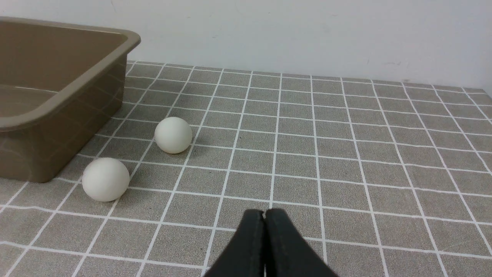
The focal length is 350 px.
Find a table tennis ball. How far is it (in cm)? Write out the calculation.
Position in the image: (106, 176)
Endpoints: (105, 157), (105, 201)
Apparent span = 201 − 157 = 44 px
True span ≈ 3.9 cm
Depth = focal length × true span ÷ apparent span = 350 × 3.9 ÷ 44 = 31.0 cm
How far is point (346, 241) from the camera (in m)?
0.30
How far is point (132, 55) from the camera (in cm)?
58.1
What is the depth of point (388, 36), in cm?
52.7
